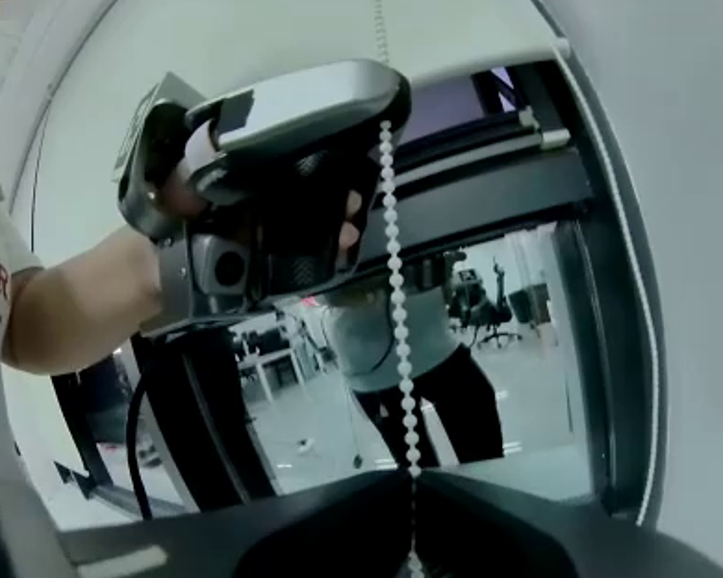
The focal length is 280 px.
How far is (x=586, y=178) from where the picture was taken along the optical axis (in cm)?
26.2

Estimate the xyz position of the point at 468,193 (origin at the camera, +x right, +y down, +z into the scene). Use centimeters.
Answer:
(12.4, -11.9, 32.1)

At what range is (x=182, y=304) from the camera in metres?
0.136

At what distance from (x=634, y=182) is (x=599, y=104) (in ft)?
0.322

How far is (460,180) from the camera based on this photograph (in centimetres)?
32.4

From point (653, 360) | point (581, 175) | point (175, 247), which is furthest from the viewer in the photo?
point (581, 175)

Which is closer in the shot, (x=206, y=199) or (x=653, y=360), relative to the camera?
(x=206, y=199)

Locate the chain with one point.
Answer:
(397, 315)

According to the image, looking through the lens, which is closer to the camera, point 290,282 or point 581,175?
point 290,282

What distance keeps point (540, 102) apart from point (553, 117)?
0.025 metres

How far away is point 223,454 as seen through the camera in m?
0.647

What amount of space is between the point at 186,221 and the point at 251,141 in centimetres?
5.8

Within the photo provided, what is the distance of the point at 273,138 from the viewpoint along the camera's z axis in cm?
11.1

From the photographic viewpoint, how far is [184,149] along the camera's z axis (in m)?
0.134

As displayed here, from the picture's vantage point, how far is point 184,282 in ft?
0.445

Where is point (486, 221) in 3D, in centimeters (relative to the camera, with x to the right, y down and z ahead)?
(14.6, -8.5, 31.4)

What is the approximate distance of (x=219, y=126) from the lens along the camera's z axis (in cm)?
11.6

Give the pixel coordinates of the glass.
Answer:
(514, 334)

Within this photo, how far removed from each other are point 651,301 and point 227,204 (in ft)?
1.229
